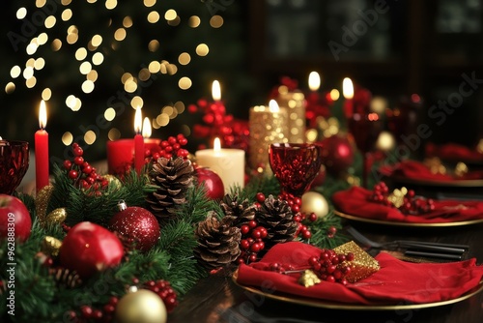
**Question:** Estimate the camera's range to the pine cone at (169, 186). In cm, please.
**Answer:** Somewhere near 147.6 centimeters.

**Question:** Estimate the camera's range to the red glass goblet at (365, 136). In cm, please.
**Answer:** Somewhere near 192.9 centimeters.

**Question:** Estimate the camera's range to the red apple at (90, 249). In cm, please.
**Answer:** Somewhere near 126.2 centimeters.

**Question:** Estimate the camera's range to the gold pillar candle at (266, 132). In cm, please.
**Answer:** Somewhere near 185.4 centimeters.

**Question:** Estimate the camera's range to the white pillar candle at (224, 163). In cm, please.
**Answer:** Somewhere near 167.9 centimeters.

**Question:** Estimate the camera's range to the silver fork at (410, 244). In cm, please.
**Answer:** Somewhere near 158.6 centimeters.

